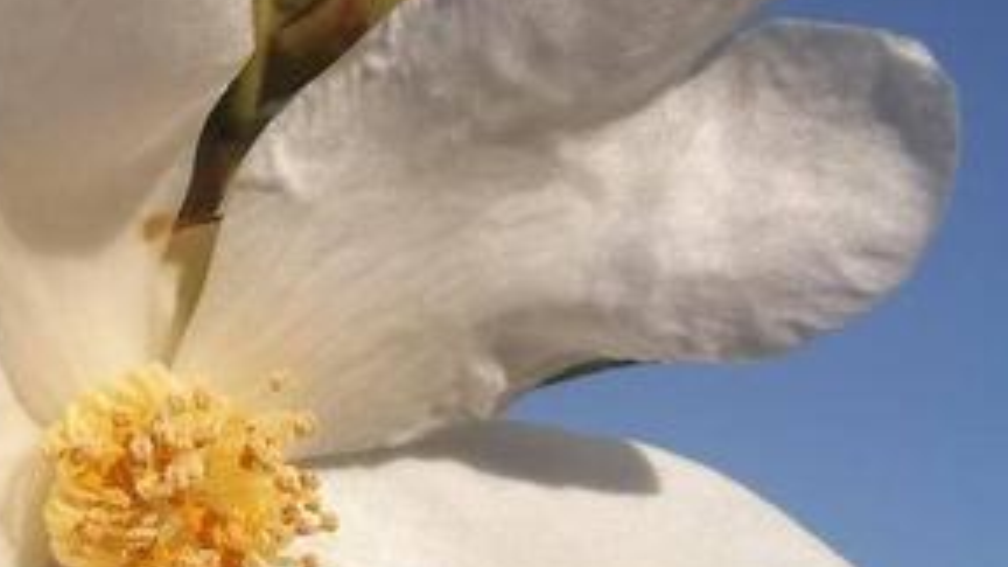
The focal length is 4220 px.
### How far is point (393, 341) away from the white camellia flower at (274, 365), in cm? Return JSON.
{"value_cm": 0.8}

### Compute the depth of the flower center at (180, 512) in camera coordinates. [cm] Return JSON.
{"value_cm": 24.4}

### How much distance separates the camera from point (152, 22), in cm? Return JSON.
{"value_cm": 23.3}

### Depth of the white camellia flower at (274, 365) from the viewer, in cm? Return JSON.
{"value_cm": 25.3}

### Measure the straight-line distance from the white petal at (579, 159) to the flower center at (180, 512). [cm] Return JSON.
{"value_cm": 3.1}

